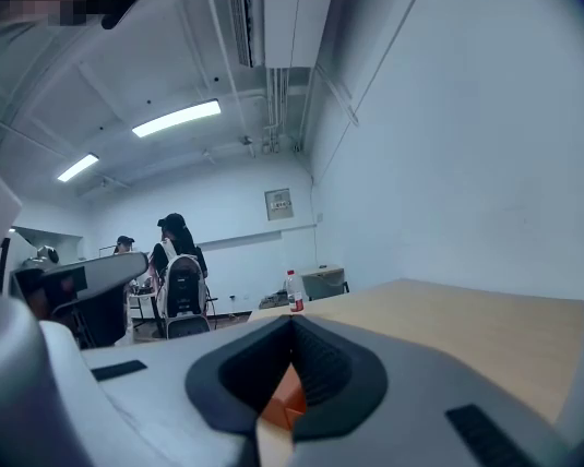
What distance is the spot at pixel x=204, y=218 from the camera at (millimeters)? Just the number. 2917
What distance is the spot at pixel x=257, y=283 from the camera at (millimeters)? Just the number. 3010
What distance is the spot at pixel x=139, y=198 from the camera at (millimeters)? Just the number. 2819
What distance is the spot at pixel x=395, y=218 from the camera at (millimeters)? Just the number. 1046
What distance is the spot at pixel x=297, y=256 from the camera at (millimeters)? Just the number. 2981
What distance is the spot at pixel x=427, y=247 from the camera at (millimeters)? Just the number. 795
